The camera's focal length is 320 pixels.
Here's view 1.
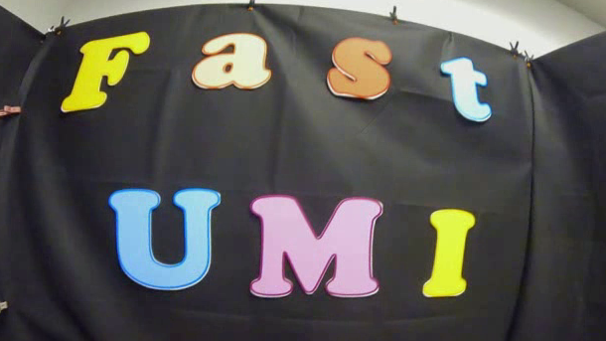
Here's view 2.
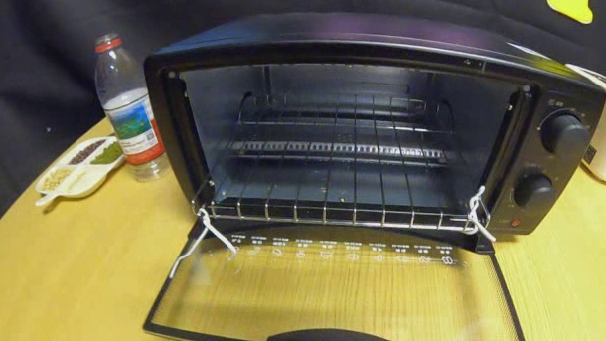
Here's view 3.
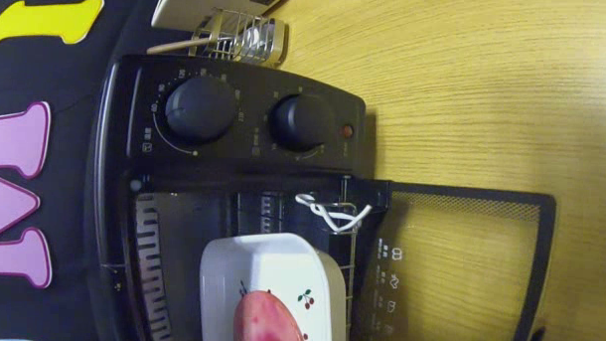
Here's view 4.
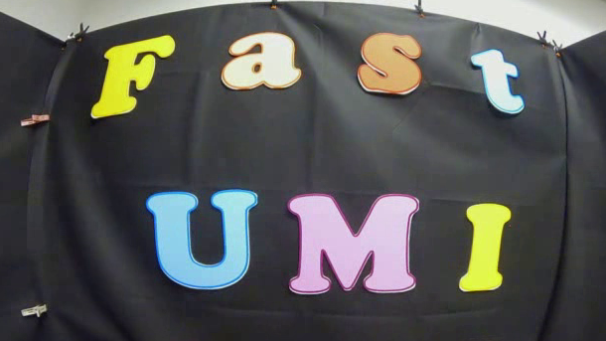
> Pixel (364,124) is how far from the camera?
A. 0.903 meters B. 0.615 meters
A
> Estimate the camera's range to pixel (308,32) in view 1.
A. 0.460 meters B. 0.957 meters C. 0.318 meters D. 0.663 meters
B
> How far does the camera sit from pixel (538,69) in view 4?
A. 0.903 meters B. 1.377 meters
A
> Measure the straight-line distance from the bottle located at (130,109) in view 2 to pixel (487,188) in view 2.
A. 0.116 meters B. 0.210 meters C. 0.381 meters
C
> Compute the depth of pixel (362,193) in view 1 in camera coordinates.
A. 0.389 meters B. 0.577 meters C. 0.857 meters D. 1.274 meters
C
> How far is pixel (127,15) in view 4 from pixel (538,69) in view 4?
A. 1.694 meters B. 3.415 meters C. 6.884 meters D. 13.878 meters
A
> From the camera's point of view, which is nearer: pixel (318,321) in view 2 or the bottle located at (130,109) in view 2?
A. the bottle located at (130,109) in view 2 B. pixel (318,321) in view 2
B
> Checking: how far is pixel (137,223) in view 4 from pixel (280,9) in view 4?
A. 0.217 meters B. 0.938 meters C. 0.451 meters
B
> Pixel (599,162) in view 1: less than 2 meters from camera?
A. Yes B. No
A
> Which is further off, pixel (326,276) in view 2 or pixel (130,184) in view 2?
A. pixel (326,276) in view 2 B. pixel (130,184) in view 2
B
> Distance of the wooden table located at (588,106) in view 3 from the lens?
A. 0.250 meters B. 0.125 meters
B
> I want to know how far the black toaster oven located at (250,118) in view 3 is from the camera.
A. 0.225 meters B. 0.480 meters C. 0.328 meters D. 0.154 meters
D
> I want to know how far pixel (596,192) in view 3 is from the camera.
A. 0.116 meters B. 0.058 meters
A
